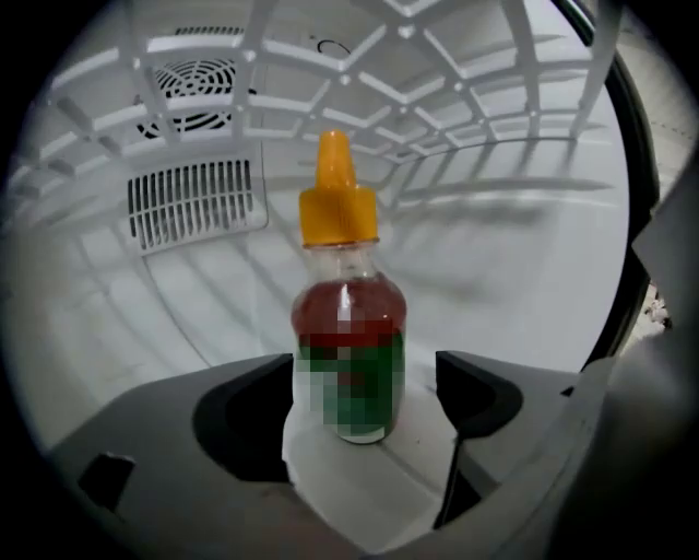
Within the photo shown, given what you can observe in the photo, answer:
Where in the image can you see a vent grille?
(196,202)

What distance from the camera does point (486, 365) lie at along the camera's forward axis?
2.87 inches

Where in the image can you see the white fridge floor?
[220,317]

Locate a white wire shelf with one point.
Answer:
(437, 66)

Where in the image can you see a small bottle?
(347, 328)
